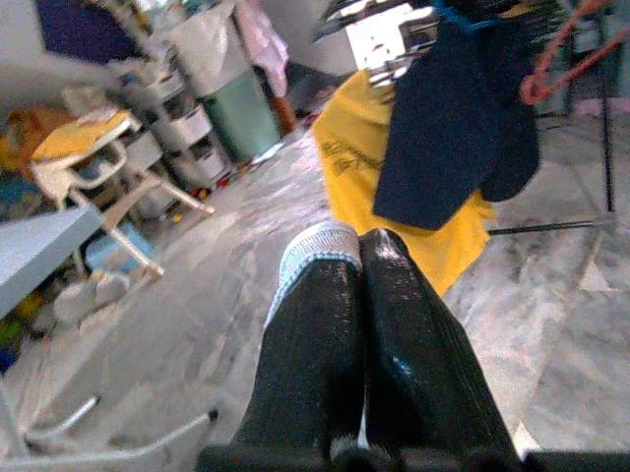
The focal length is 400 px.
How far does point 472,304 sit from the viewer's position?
3.623 feet

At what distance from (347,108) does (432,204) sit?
0.232m

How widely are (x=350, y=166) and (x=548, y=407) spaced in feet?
2.201

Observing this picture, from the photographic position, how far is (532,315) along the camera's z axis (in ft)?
3.318

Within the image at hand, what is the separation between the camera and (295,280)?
0.071 m

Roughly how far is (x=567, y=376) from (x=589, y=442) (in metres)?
0.138

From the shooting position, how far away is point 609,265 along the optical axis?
3.394 feet

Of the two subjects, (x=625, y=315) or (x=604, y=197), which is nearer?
(x=625, y=315)

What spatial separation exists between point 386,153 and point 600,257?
2.557ft

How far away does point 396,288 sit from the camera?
0.069 m

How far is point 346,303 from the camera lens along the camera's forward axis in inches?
2.58

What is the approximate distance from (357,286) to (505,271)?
1.206m

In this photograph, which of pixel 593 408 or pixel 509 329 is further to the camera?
pixel 509 329

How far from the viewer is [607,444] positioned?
760 millimetres

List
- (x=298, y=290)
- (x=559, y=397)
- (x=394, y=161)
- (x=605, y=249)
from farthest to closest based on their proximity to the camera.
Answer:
(x=605, y=249) → (x=559, y=397) → (x=394, y=161) → (x=298, y=290)

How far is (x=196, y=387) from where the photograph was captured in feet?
4.115

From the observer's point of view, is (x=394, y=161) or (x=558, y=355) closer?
(x=394, y=161)

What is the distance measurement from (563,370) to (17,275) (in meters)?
1.131

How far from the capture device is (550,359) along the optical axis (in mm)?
913

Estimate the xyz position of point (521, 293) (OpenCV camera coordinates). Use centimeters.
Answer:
(55.7, 17.3, 107.2)

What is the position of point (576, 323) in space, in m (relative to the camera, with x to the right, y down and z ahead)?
(0.630, 0.226, 0.954)

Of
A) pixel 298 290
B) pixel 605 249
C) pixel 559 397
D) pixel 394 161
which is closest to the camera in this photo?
pixel 298 290

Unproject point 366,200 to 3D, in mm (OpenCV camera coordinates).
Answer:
(95, -57, 749)
